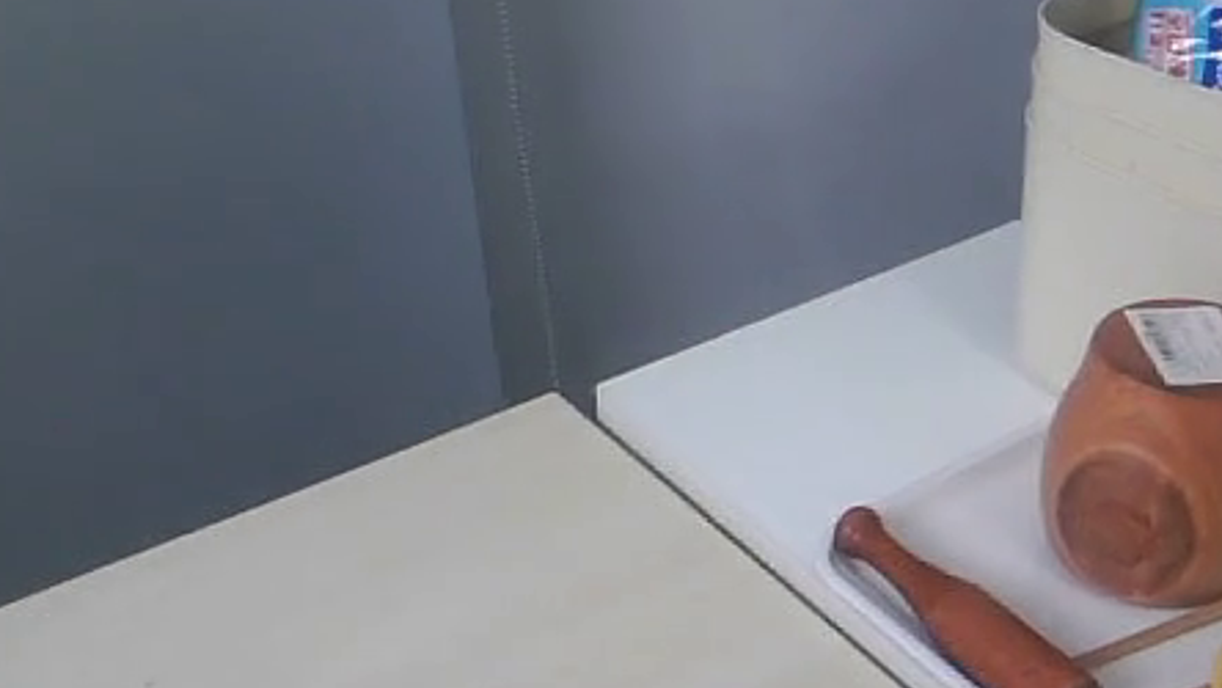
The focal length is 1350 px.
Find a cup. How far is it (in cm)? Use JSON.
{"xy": [1171, 466], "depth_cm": 54.1}
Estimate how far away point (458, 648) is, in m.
0.61
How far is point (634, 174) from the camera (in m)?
1.10
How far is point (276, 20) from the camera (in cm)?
87.3
